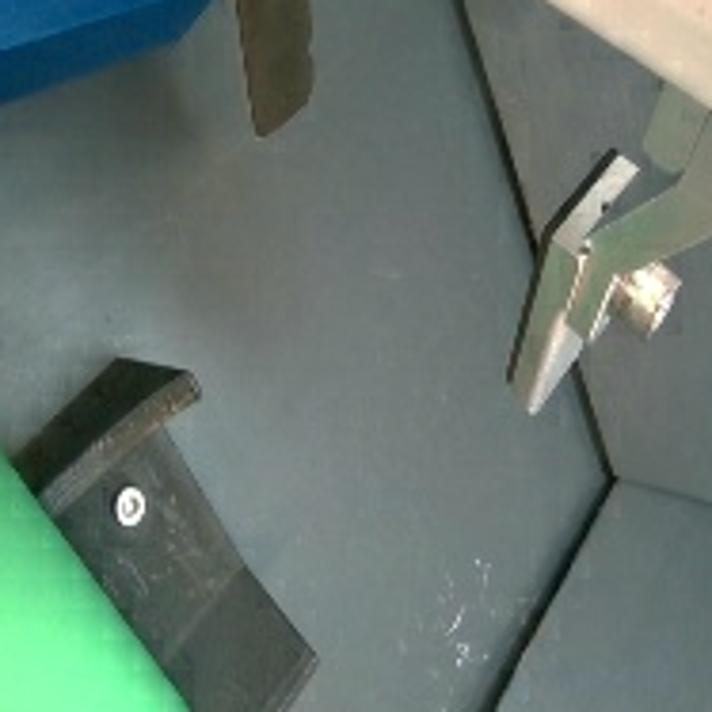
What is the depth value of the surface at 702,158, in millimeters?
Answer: Roughly 86 millimeters.
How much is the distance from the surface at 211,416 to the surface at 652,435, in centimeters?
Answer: Roughly 27.1 centimeters.
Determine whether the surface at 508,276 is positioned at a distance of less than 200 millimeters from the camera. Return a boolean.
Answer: False
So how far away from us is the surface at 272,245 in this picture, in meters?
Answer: Roughly 0.246 meters.
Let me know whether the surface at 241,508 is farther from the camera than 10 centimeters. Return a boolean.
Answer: True
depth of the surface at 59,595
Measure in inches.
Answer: Roughly 5.1 inches.
